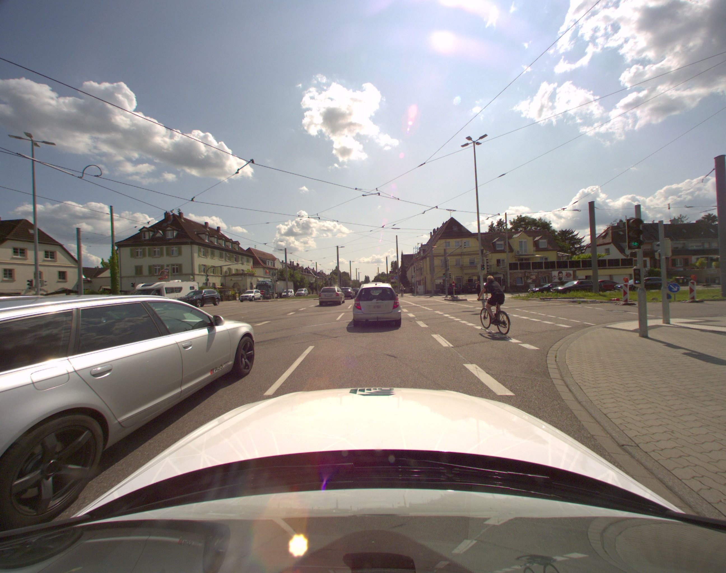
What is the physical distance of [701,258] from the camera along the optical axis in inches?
1609

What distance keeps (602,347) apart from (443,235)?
131 ft

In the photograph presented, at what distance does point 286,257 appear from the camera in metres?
47.7

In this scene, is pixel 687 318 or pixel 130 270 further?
pixel 130 270

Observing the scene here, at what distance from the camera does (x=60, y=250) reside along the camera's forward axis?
42.1 meters

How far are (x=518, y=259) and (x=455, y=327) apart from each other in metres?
40.7

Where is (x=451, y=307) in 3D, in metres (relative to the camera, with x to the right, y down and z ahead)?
(5.18, 1.39, 16.79)

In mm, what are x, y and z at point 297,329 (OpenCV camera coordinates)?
(-2472, 1553, 9550)

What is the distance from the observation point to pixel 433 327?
949 centimetres

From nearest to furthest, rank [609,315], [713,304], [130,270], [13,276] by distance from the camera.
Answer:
[609,315] → [713,304] → [13,276] → [130,270]

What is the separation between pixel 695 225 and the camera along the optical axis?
1951 inches

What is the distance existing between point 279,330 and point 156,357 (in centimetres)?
705

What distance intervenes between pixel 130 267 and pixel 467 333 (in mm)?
57277

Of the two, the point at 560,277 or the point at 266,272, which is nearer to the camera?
the point at 560,277

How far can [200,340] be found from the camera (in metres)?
3.40

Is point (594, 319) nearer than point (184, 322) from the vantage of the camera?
No

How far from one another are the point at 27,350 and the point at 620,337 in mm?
10850

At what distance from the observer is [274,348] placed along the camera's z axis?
6.58 metres

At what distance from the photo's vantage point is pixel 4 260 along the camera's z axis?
3591 cm

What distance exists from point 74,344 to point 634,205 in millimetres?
11119

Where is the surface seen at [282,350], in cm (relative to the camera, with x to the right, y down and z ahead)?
(-201, 152, 638)

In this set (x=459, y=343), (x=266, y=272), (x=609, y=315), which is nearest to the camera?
(x=459, y=343)

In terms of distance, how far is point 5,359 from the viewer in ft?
7.80
